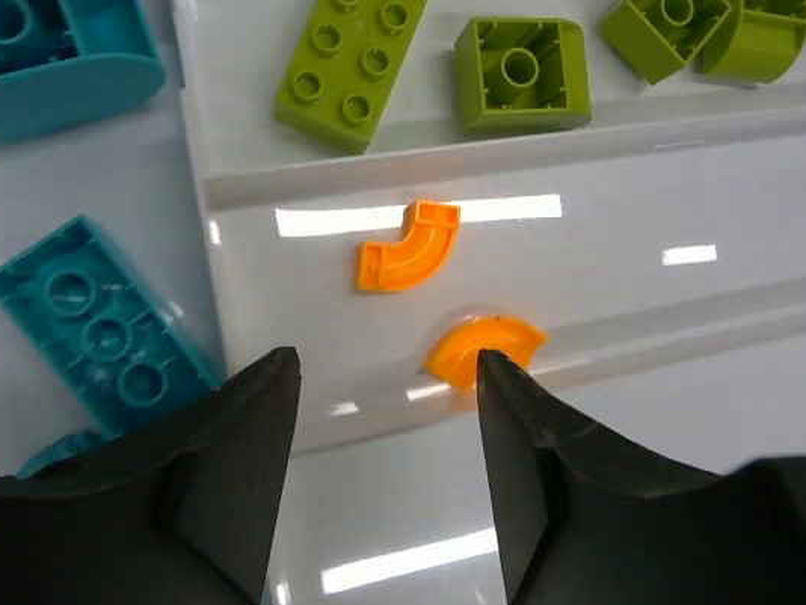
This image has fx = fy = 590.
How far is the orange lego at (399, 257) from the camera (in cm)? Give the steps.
Real span ≈ 4.3 cm
Edge pixels: (361, 290), (458, 208)
Apparent span = √((458 − 361)² + (290 − 208)²) = 127 px
Distance from the camera = focal length × real span ÷ apparent span = 590 × 4.3 ÷ 127 = 20.0 cm
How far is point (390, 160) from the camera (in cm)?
17.7
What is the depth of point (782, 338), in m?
0.241
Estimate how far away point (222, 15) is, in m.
0.191
